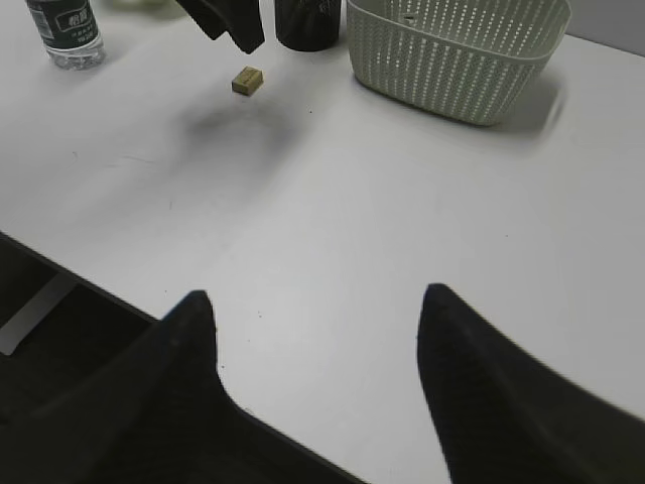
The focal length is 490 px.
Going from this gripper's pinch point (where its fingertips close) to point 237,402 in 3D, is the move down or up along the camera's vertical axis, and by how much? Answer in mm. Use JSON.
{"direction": "down", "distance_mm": 94}

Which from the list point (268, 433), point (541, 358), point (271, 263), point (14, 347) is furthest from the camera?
point (14, 347)

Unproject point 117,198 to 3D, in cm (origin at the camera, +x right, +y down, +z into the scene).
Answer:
(-18.3, -2.2, 43.8)

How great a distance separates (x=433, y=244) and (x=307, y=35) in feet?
0.990

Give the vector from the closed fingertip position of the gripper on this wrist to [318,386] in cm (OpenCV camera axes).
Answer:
(-0.3, 8.7, 21.9)

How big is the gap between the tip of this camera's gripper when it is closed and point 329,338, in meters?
0.248

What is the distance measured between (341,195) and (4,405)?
3.285ft

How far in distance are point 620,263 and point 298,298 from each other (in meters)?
0.265

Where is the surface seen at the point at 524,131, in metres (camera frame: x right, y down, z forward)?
(0.204, -0.093, 0.506)

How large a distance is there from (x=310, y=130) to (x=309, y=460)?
305 millimetres

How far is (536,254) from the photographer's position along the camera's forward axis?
1.354ft

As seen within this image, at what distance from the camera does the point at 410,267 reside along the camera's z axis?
401 millimetres

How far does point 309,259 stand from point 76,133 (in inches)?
10.68

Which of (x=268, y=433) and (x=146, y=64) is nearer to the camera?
(x=268, y=433)

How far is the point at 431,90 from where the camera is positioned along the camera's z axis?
492mm

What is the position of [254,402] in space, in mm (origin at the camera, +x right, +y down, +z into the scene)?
(-47, 120, 333)

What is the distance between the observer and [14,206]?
1.412 ft

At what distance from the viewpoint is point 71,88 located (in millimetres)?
527

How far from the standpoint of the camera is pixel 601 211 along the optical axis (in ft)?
1.454

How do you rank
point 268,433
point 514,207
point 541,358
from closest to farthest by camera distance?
point 268,433 < point 541,358 < point 514,207

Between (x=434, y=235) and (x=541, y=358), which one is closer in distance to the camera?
(x=541, y=358)

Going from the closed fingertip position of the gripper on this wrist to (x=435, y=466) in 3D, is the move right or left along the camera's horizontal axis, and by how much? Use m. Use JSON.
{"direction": "right", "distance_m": 0.071}

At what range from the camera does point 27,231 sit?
41.5 cm

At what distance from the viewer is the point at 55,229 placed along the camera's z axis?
16.39 inches

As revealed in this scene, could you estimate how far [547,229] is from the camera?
429 millimetres

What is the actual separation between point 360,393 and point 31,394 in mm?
1005

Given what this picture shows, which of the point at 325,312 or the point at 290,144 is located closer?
the point at 325,312
